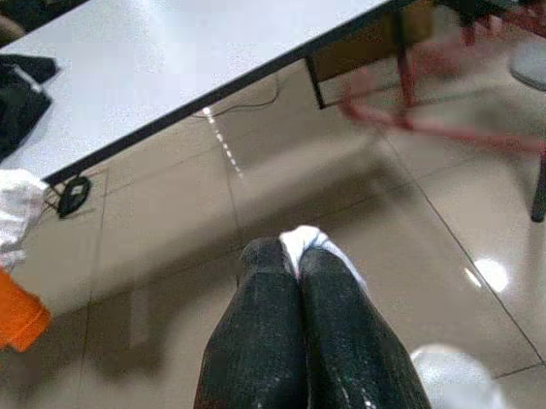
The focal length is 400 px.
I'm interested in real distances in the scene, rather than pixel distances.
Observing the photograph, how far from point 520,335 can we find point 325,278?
35.46 inches

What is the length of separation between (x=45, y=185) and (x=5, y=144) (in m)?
0.124

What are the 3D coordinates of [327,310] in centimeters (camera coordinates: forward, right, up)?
(6.7, 0.9, -1.8)

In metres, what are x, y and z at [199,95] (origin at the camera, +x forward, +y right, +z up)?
(0.435, -0.082, 0.121)

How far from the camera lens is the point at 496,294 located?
33.46 inches

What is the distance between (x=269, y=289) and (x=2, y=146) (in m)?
0.563

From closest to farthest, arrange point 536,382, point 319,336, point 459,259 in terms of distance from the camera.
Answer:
1. point 319,336
2. point 536,382
3. point 459,259

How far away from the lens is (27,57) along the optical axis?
0.614 meters

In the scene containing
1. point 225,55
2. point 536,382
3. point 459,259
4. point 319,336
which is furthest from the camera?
point 459,259

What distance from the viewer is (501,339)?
796 millimetres

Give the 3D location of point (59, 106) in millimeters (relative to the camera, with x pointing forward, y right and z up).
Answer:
(555, -307, 141)

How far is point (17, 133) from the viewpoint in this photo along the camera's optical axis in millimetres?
513

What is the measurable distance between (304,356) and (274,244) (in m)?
0.035

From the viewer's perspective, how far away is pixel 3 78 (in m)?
0.555

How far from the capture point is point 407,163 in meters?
1.128

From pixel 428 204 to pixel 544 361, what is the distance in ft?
1.384

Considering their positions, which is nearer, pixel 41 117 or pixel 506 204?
pixel 41 117

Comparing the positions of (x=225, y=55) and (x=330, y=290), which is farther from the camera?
(x=225, y=55)

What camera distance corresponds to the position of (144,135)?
44.4 cm

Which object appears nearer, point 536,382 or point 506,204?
point 536,382

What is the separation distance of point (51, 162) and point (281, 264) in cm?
46.3

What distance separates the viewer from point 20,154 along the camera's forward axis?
1.639ft

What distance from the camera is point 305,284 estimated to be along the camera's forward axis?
76mm
